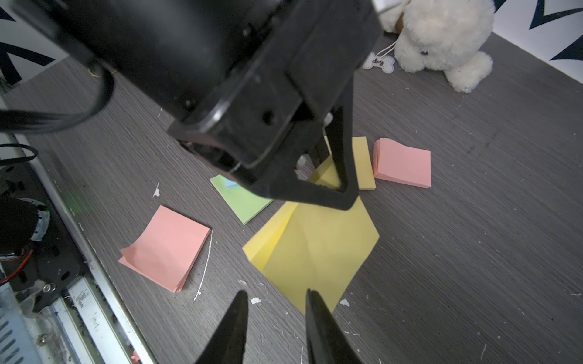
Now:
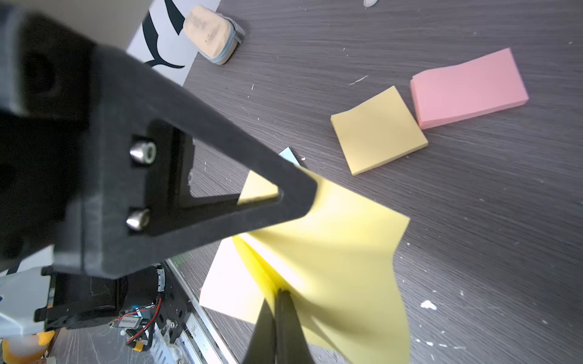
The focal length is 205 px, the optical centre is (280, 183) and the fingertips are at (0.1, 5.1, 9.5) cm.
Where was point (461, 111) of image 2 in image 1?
[398, 176]
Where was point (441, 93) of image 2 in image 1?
[393, 159]
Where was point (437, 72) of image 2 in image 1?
[394, 144]
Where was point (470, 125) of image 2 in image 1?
[399, 187]
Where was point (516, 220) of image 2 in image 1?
[406, 256]
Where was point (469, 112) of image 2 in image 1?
[402, 179]
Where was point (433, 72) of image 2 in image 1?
[393, 142]
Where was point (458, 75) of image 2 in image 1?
[403, 152]
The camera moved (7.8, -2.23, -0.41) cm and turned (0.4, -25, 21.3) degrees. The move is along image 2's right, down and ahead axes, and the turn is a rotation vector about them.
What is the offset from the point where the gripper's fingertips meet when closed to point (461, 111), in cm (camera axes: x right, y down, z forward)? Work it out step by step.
In image 1: (398, 176)
Lens distortion: small
Without the rotation = (398, 176) rotated by (-0.4, 25, -21.3) degrees = (550, 89)
Disparity in x = 550 − 461 = 89 px
Pixels from centre = 550 − 280 = 270 px
Depth = (focal length × move right − pixels from centre × move ahead) / disparity = (205 × 7.8 − 270 × (-0.41)) / 89 = (1599 − (-110.7)) / 89 = 1709.7 / 89 = 19.2 cm
Right of the camera ≈ 17.0 cm
Down from the camera ≈ -6.4 cm
Offset = (right, down, depth) − fingertips = (17.0, -6.4, 19.2) − (0.1, 5.1, 9.5) = (16.9, -11.5, 9.7) cm
Would closing now pinch that exact spot? no
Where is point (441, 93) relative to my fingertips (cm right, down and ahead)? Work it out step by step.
In image 1: (393, 159)
Lens distortion: small
Without the rotation = (393, 159) rotated by (-0.4, 25, -21.3) degrees = (528, 71)
Disparity in x = 528 − 441 = 87 px
Pixels from centre = 528 − 280 = 248 px
Depth = (focal length × move right − pixels from centre × move ahead) / disparity = (205 × 7.8 − 248 × (-0.41)) / 87 = (1599 − (-101.68)) / 87 = 1700.68 / 87 = 19.5 cm
Right of the camera ≈ 15.4 cm
Down from the camera ≈ -8.1 cm
Offset = (right, down, depth) − fingertips = (15.4, -8.1, 19.5) − (0.1, 5.1, 9.5) = (15.3, -13.2, 10.0) cm
Would closing now pinch that exact spot? no
